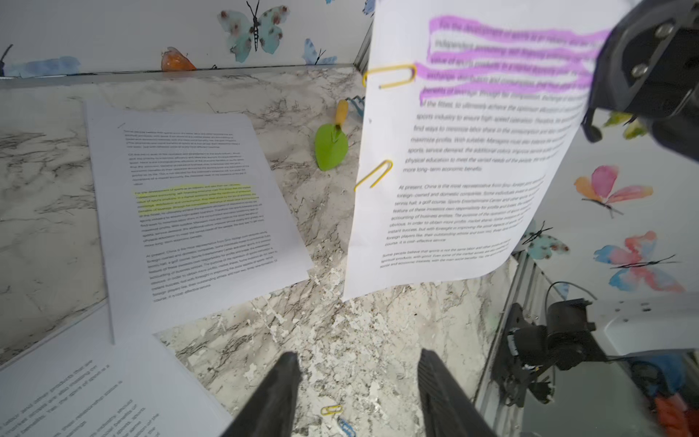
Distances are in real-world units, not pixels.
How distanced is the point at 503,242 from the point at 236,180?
1.186ft

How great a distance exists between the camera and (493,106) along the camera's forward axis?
0.138 m

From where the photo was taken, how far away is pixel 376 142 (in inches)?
5.45

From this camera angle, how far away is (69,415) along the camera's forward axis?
207mm

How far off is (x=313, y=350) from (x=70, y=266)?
272 millimetres

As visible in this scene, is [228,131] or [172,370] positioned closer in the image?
[172,370]

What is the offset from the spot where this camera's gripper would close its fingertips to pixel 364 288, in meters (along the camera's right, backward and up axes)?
(0.011, -0.119, -0.003)

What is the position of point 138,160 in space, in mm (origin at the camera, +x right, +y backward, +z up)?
(-285, -325, 78)

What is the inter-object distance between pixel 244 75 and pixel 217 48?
2.26 inches

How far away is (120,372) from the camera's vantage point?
231mm

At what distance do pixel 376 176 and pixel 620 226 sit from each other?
0.732 m

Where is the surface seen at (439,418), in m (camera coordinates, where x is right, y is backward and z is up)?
(0.026, -0.074, -0.055)

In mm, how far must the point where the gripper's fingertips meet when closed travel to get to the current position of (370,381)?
288

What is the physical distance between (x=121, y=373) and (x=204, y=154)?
272mm

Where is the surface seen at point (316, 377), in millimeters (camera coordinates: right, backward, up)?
(-46, -308, -182)

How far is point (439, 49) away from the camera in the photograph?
0.381 feet

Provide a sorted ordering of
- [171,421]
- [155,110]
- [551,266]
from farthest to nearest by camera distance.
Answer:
[551,266] → [155,110] → [171,421]

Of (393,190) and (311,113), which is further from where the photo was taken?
(311,113)

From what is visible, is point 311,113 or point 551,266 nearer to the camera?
point 311,113

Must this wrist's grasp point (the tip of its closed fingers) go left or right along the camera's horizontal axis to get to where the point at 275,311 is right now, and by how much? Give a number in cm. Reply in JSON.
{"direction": "left", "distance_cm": 10.2}

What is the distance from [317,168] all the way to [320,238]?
0.140 metres

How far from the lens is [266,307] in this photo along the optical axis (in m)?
0.318

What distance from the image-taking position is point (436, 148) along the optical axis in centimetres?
14.7

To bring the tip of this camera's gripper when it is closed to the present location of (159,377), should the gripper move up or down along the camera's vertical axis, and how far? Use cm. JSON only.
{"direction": "down", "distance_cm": 9.2}

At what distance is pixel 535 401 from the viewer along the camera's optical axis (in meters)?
0.459

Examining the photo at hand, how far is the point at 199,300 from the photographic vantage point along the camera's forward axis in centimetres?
28.6

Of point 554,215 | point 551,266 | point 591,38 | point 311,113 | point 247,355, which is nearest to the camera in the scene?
point 591,38
